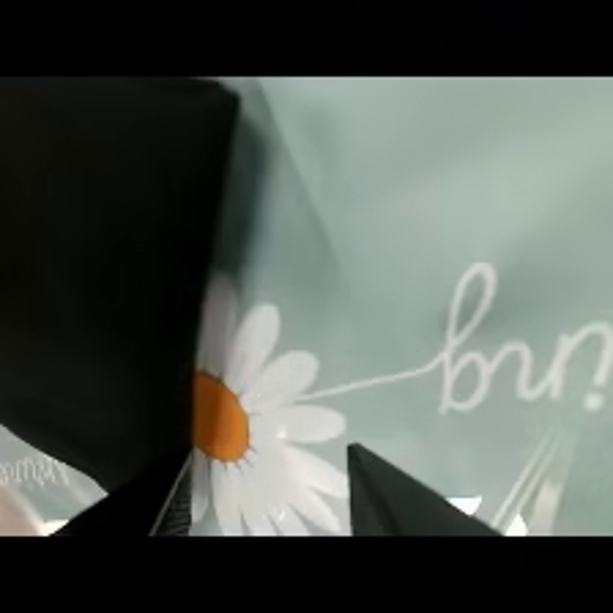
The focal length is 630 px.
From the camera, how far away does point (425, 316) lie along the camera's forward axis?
17.0cm

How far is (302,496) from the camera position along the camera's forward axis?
9.16 inches

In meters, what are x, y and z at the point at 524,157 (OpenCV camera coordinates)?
(0.057, -0.041, 0.139)

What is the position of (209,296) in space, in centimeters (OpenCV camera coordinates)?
(-2.0, -1.5, 22.0)

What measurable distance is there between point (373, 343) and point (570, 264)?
60 mm

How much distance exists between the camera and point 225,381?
23.2 cm

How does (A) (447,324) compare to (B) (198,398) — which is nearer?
(A) (447,324)

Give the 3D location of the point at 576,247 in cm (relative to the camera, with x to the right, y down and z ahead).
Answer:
(6.8, -2.1, 13.9)

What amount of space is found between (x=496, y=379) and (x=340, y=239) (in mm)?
57

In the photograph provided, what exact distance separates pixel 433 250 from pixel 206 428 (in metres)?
0.13

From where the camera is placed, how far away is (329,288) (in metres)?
0.19

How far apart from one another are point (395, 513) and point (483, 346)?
0.05 m

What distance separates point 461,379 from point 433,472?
35 mm

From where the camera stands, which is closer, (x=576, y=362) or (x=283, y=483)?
(x=576, y=362)

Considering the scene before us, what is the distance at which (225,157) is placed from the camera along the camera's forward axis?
18.8 centimetres

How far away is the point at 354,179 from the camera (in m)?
0.17

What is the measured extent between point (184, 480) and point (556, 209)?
0.12 m

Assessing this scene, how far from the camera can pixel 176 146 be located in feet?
0.62

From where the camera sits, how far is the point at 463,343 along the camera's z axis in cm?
16.6

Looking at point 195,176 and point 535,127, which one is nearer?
point 535,127

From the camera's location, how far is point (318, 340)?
197mm
